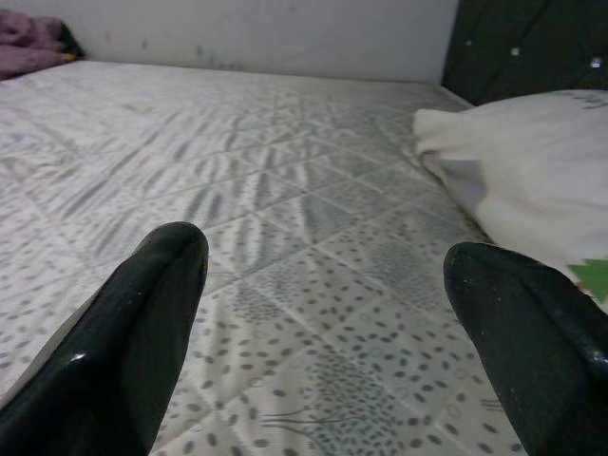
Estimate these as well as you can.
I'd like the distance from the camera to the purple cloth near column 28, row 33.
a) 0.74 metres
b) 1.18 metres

b

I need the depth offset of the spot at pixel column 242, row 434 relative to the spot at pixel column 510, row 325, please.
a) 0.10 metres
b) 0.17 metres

b

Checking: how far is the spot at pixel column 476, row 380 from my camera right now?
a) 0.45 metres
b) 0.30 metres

b

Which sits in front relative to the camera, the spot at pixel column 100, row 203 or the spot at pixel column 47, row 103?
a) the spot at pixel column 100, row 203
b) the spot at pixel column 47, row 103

a

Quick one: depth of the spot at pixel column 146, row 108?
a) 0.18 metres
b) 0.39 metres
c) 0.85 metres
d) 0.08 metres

c

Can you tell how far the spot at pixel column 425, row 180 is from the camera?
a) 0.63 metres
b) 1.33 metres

a

